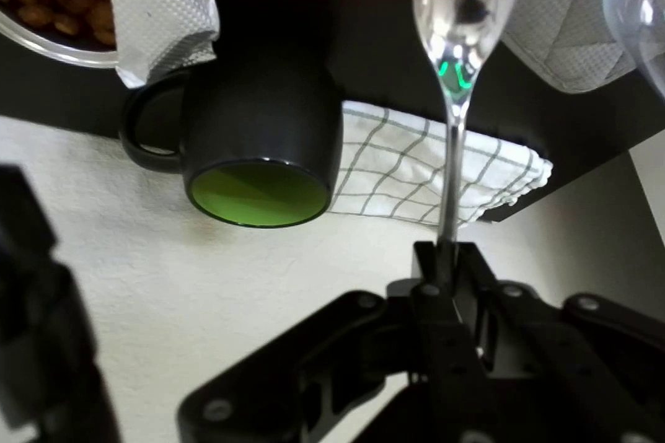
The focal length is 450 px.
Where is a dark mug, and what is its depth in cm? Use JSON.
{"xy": [256, 157], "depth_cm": 24.2}
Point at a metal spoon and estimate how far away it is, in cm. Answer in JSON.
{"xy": [460, 22], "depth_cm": 14.5}
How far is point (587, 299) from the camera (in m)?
0.122
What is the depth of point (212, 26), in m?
0.224
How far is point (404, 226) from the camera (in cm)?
53.2
